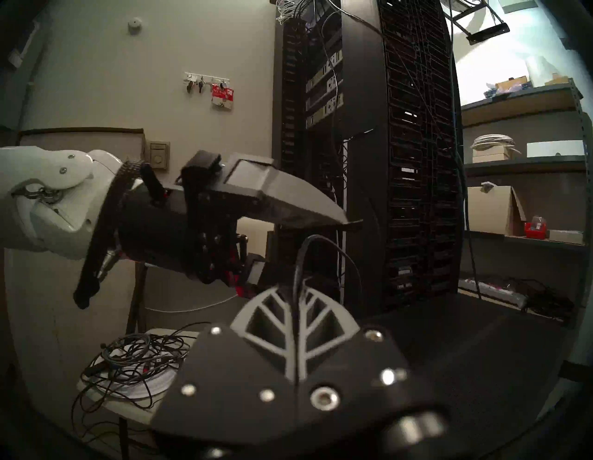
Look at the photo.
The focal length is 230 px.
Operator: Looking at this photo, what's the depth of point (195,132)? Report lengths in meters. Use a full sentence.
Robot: The distance from the camera to point (195,132) is 1.010 m.
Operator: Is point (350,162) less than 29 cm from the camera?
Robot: no
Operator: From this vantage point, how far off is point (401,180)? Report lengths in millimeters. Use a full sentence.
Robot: From the viewpoint of this photo, point (401,180) is 477 mm away.
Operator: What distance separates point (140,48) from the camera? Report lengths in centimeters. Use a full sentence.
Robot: Point (140,48) appears at a camera distance of 86.0 cm.
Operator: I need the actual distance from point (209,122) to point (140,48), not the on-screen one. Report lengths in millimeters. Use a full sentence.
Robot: From point (209,122) to point (140,48) it is 495 mm.
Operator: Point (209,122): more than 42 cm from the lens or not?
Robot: yes
